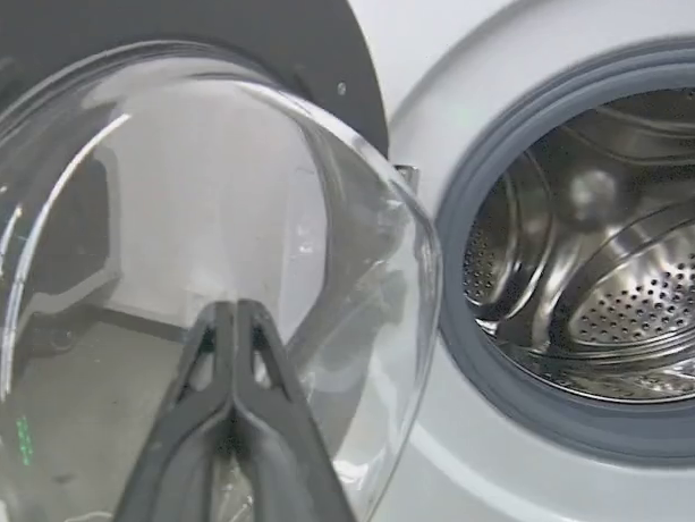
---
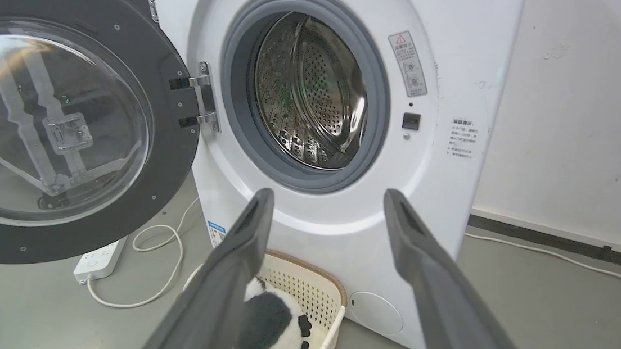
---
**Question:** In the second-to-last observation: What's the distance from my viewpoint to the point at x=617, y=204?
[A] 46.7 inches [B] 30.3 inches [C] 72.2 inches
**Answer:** B

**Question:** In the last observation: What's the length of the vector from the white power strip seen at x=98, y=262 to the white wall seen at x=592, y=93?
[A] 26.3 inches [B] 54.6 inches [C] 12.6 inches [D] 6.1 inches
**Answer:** B

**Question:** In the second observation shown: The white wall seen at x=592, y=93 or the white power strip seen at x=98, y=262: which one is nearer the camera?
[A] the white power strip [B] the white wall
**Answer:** B

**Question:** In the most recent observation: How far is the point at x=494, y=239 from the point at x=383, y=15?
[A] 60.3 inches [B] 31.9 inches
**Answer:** B

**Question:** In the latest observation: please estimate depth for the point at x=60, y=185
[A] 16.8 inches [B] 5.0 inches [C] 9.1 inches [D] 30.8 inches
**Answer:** A

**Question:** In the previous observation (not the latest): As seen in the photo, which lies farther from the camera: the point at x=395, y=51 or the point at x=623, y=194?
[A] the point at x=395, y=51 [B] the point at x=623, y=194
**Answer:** B

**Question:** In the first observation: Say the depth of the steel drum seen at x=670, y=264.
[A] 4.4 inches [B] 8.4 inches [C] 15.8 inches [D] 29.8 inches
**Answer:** D

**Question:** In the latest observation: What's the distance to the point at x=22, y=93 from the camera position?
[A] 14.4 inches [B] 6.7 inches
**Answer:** A

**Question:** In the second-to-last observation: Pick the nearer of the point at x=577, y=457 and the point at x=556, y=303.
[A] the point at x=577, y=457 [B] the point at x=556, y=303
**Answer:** A

